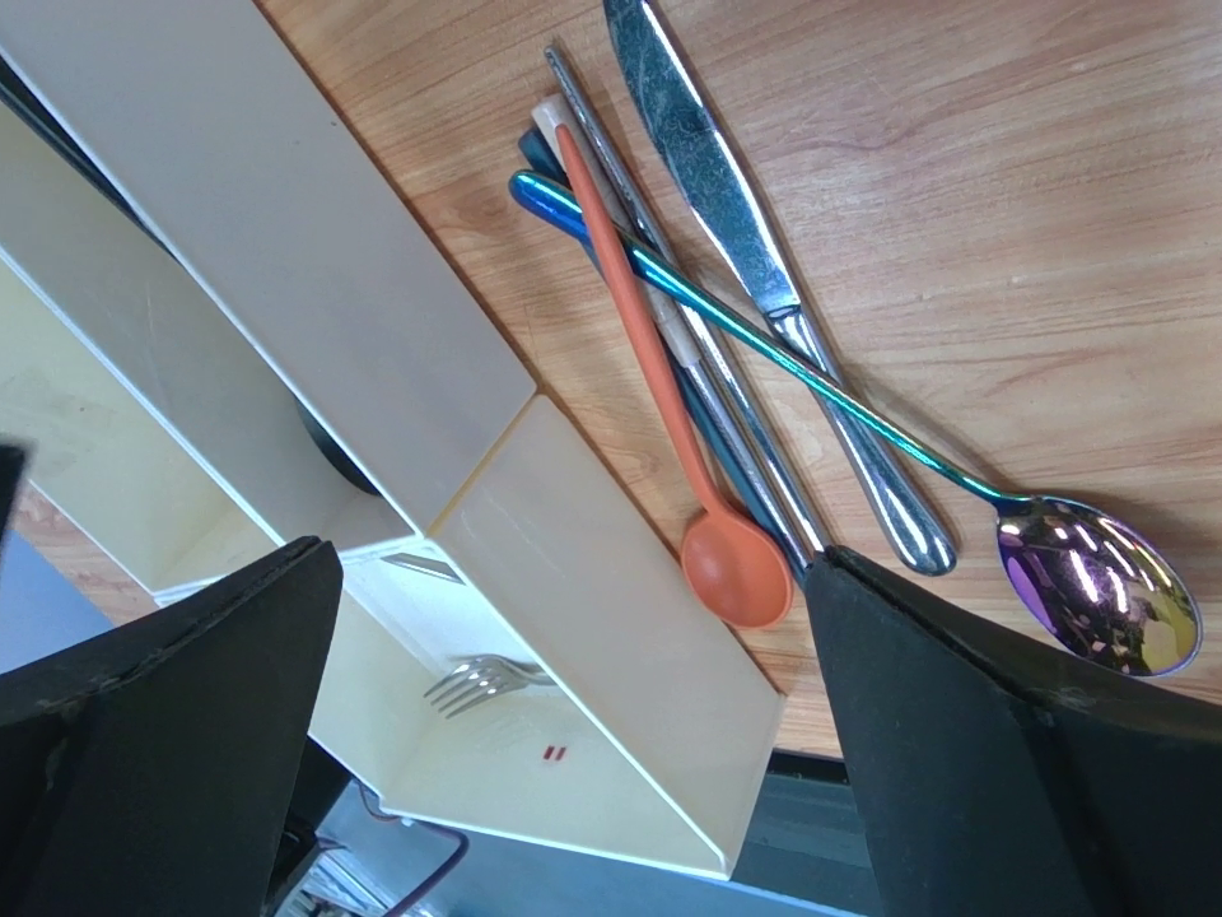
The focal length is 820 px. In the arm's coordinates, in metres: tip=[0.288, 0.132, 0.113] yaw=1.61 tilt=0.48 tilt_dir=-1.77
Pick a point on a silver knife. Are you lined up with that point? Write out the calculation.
Silver knife: at (723, 192)
Where the gripper would land: (740, 288)
Error right in the picture ≈ -0.007 m
Error up in the picture ≈ 0.024 m
Picture right, in the arm's axes = (cos(yaw), sin(yaw)) = (cos(1.61), sin(1.61)) = (-0.039, 0.999)
Picture up, in the arm's axes = (-sin(yaw), cos(yaw)) = (-0.999, -0.039)
Move = error right · picture right + error up · picture up = -0.007 · (-0.039, 0.999) + 0.024 · (-0.999, -0.039) = (-0.024, -0.008) m
Target = tip + move = (0.288, 0.132) + (-0.024, -0.008) = (0.264, 0.124) m
Distance to move = √((-0.024)² + (-0.008)²) = 0.025 m
Lined up (within 0.02 m)? 0.025 ≥ 0.02, so no
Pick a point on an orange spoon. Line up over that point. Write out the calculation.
Orange spoon: at (732, 568)
Where the gripper would land: (740, 288)
Error right in the picture ≈ 0.013 m
Error up in the picture ≈ -0.103 m
Picture right, in the arm's axes = (cos(yaw), sin(yaw)) = (cos(1.61), sin(1.61)) = (-0.039, 0.999)
Picture up, in the arm's axes = (-sin(yaw), cos(yaw)) = (-0.999, -0.039)
Move = error right · picture right + error up · picture up = 0.013 · (-0.039, 0.999) + (-0.103) · (-0.999, -0.039) = (0.102, 0.017) m
Target = tip + move = (0.288, 0.132) + (0.102, 0.017) = (0.390, 0.149) m
Distance to move = √(0.102² + 0.017²) = 0.103 m
Already lined up (within 0.02 m)? 0.103 ≥ 0.02, so no
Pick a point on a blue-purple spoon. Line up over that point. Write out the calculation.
Blue-purple spoon: at (1097, 583)
Where the gripper would land: (740, 288)
Error right in the picture ≈ 0.104 m
Error up in the picture ≈ -0.049 m
Picture right, in the arm's axes = (cos(yaw), sin(yaw)) = (cos(1.61), sin(1.61)) = (-0.039, 0.999)
Picture up, in the arm's axes = (-sin(yaw), cos(yaw)) = (-0.999, -0.039)
Move = error right · picture right + error up · picture up = 0.104 · (-0.039, 0.999) + (-0.049) · (-0.999, -0.039) = (0.045, 0.106) m
Target = tip + move = (0.288, 0.132) + (0.045, 0.106) = (0.333, 0.238) m
Distance to move = √(0.045² + 0.106²) = 0.115 m
Already lined up (within 0.02 m)? 0.115 ≥ 0.02, so no
